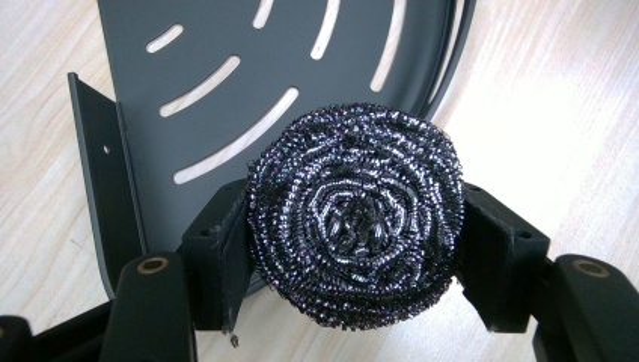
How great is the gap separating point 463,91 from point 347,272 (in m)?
0.158

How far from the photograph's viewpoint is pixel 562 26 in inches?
7.90

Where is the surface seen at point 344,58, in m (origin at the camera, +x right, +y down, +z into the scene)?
(0.015, -0.074, 0.197)

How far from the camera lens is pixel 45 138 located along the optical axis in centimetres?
19.0

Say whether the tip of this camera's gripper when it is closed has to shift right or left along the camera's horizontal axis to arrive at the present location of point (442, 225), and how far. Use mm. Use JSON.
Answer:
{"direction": "right", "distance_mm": 21}

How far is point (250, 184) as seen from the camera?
86mm

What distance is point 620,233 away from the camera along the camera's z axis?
18.3 centimetres

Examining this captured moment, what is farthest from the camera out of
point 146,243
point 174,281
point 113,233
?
point 146,243

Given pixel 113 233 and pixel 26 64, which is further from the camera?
pixel 26 64

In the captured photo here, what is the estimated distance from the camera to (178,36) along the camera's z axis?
198mm

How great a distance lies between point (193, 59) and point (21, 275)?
6.05 inches

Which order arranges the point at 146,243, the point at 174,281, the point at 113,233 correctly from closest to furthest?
the point at 174,281 < the point at 113,233 < the point at 146,243

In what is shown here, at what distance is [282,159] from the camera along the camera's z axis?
8.3cm

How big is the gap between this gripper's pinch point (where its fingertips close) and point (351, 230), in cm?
3.4

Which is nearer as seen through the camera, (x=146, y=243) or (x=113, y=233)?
(x=113, y=233)

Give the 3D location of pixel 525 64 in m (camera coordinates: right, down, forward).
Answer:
(0.125, -0.071, 0.197)

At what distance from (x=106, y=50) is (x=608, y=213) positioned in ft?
1.017

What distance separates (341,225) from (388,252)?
0.51 inches

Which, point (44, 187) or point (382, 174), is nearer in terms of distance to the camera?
point (382, 174)

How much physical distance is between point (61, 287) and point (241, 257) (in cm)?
15.9

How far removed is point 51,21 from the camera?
199 mm

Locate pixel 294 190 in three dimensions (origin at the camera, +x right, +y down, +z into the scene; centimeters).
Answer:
(-0.6, 0.2, 8.1)

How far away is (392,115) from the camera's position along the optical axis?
0.081m

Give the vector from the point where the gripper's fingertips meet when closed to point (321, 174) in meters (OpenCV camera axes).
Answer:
(-0.009, -0.009, -0.033)

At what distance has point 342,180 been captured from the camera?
0.080 meters

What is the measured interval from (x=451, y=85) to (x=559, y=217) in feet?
0.320

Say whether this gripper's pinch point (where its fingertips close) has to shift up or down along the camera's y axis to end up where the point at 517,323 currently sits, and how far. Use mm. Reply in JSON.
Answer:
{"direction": "down", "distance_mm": 25}
